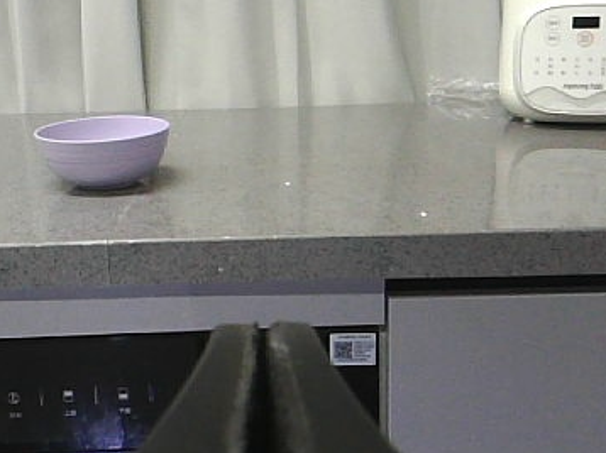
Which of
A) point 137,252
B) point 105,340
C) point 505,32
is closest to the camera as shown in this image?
point 137,252

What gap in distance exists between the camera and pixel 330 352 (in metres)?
0.734

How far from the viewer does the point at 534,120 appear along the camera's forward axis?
1.093m

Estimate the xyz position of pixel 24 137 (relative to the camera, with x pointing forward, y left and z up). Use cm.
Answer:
(109.8, 36.7, 11.7)

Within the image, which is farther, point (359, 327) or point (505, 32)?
point (505, 32)

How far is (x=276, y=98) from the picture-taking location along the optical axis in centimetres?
129.1

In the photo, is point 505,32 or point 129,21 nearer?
point 505,32

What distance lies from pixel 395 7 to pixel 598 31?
13.46 inches

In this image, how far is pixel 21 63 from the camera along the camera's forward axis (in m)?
1.253

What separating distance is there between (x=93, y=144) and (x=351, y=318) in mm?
284

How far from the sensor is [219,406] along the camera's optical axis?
93 mm

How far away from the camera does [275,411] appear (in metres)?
0.102

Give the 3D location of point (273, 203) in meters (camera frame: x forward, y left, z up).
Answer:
(0.769, 0.027, 0.021)

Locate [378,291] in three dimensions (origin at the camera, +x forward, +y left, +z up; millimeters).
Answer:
(713, -63, -54)

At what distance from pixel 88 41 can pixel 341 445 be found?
1241mm

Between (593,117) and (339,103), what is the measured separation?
0.394 metres

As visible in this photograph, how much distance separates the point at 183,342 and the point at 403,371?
0.620ft

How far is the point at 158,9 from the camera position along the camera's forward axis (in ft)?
4.121

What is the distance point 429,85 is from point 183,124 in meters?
0.395

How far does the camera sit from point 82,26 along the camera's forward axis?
124.4 centimetres

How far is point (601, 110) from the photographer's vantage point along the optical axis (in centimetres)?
103.1

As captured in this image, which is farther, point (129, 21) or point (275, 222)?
point (129, 21)

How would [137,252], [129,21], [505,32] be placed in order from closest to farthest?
[137,252], [505,32], [129,21]
